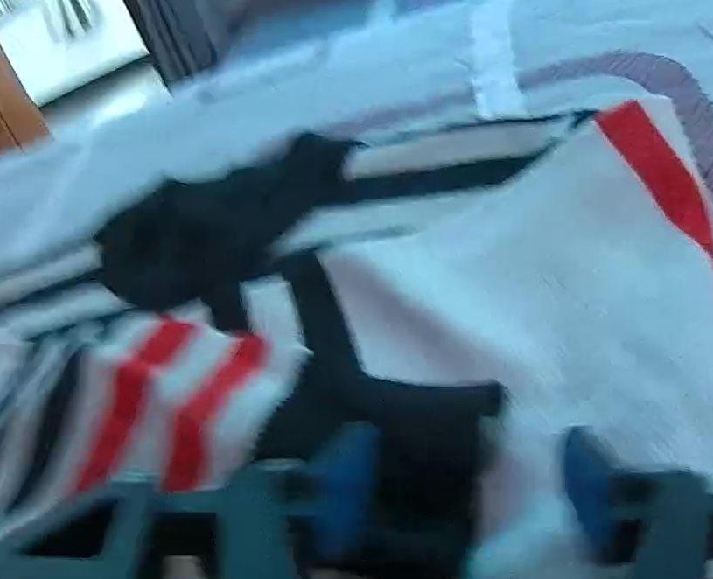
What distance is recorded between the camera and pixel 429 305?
227 millimetres

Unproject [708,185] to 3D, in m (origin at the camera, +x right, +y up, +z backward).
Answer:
(0.140, 0.043, -0.232)

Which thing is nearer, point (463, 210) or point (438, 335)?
point (438, 335)

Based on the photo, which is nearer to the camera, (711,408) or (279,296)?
(711,408)

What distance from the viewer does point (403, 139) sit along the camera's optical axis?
12.69 inches

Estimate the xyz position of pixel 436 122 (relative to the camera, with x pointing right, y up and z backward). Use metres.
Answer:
(0.041, 0.088, -0.333)

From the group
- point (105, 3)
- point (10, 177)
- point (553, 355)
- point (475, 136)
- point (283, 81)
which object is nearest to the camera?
point (553, 355)

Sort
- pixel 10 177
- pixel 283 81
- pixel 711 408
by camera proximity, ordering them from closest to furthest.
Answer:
pixel 711 408
pixel 283 81
pixel 10 177

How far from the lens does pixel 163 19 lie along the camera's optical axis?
5.723 feet

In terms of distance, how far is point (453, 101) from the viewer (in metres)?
0.347

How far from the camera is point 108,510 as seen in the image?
8.5 centimetres

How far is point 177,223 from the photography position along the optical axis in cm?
34.3

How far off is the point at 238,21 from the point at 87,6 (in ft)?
6.627

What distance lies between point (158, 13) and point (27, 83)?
215.5cm

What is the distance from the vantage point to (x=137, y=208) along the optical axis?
372 mm

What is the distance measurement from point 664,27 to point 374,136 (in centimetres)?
18.6

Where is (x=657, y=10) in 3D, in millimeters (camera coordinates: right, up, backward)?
(182, 177, -348)

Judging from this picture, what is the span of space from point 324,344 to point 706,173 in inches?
6.69

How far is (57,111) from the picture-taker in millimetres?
3381

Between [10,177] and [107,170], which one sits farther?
[10,177]

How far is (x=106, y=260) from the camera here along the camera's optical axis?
0.350m

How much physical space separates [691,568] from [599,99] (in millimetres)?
281
